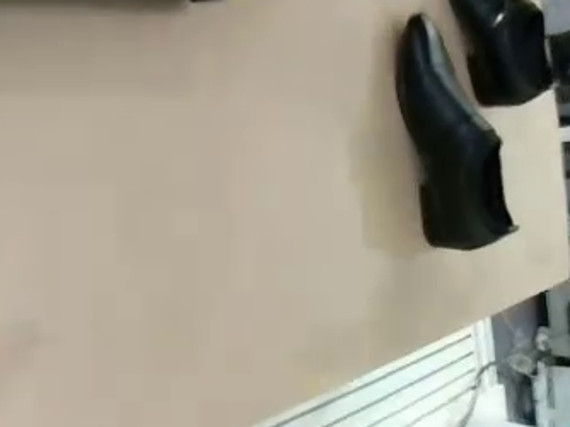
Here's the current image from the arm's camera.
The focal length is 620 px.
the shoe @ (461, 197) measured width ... 8.6 cm.
